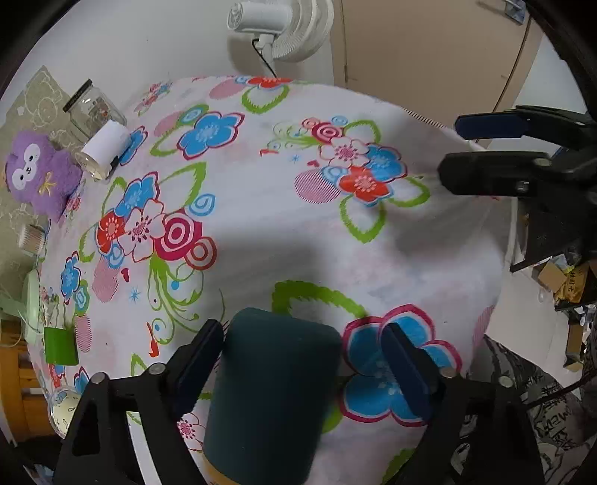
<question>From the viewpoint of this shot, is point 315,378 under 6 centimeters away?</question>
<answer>No.</answer>
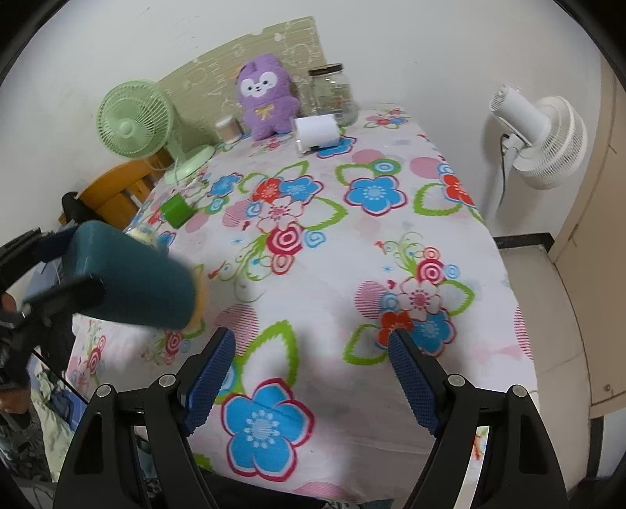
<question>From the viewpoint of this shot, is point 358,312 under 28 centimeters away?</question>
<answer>Yes.</answer>
